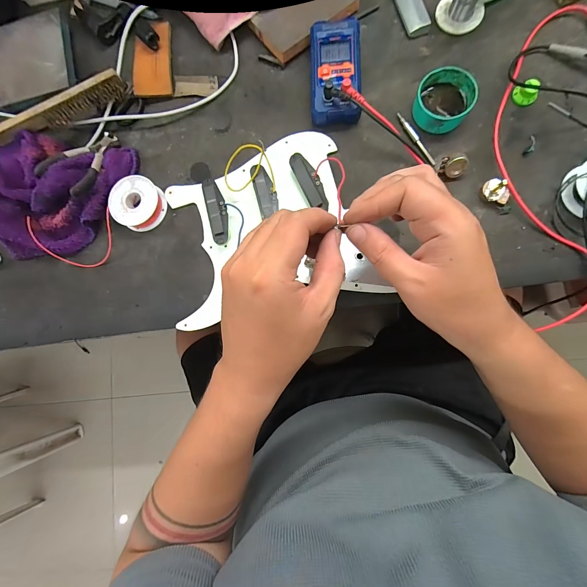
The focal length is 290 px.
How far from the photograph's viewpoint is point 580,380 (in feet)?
0.799

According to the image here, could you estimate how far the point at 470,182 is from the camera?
1.066 ft

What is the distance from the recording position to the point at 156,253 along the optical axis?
0.353 meters

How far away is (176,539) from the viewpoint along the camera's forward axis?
268 mm

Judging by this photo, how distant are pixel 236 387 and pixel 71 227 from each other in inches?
12.09

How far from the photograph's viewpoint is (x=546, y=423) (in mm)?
250

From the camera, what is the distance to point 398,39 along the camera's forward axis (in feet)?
1.161

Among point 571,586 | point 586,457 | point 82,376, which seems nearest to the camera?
point 571,586

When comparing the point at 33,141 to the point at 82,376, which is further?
the point at 82,376

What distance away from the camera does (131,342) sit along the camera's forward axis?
116.8 cm

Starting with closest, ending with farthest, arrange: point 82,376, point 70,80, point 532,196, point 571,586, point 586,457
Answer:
point 571,586 → point 586,457 → point 532,196 → point 70,80 → point 82,376

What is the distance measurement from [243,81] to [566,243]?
42.0cm

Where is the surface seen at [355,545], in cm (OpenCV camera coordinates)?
(5.0, 20.3, 23.1)

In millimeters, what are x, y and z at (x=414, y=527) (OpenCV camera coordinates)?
(97, 189, 231)

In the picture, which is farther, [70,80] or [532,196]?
[70,80]

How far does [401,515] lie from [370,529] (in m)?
0.029

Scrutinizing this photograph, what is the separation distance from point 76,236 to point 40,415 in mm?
1323

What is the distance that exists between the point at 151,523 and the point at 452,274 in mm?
347

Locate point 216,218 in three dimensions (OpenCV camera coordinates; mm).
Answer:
(-88, -86, 328)

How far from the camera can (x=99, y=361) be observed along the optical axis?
1125 mm

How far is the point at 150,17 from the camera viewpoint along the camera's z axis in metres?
0.390

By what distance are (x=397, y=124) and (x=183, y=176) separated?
0.879ft

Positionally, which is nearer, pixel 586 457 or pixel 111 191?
pixel 586 457
